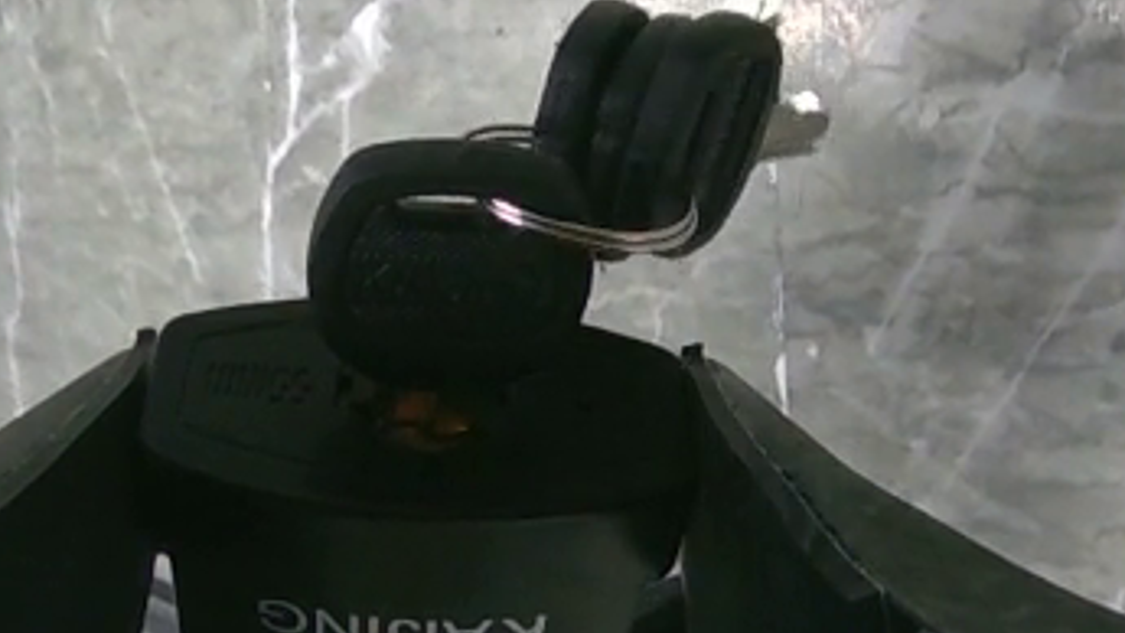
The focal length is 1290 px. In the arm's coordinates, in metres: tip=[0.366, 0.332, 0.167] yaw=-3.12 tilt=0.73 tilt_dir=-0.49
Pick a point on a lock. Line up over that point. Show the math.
Lock: at (402, 562)
Where the gripper would land: (911, 2)
Gap right in the image ≈ 0.020 m (as if seen from straight overhead; perspective puts the point's pixel left of the landing spot)
Gap up in the image ≈ 0.004 m
Image right, in the arm's axes = (cos(yaw), sin(yaw)) = (cos(-3.12), sin(-3.12)) = (-1.000, -0.022)
Image up, in the arm's axes = (-sin(yaw), cos(yaw)) = (0.022, -1.000)
Move = gap right * image right + gap up * image up = 0.020 * (-1.000, -0.022) + 0.004 * (0.022, -1.000) = (-0.020, -0.004) m
New position = tip + move = (0.366, 0.332) + (-0.020, -0.004) = (0.346, 0.328) m
Distance to move = sqrt((-0.020)^2 + (-0.004)^2) = 0.02040 m
Lined up to begin with (within 0.02 m)? 0.02040 >= 0.02, so no
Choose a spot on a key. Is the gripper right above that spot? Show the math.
Key: at (432, 295)
Where the gripper would land: (911, 2)
Gap right in the image ≈ 0.014 m (as if seen from straight overhead; perspective puts the point's pixel left of the landing spot)
Gap up in the image ≈ 0.025 m (as if seen from straight overhead; perspective puts the point's pixel below the landing spot)
Image right, in the arm's axes = (cos(yaw), sin(yaw)) = (cos(-3.12), sin(-3.12)) = (-1.000, -0.022)
Image up, in the arm's axes = (-sin(yaw), cos(yaw)) = (0.022, -1.000)
Move = gap right * image right + gap up * image up = 0.014 * (-1.000, -0.022) + 0.025 * (0.022, -1.000) = (-0.013, -0.025) m
New position = tip + move = (0.366, 0.332) + (-0.013, -0.025) = (0.353, 0.307) m
Distance to move = sqrt((-0.013)^2 + (-0.025)^2) = 0.028 m
Lined up (within 0.02 m)? 0.028 >= 0.02, so no
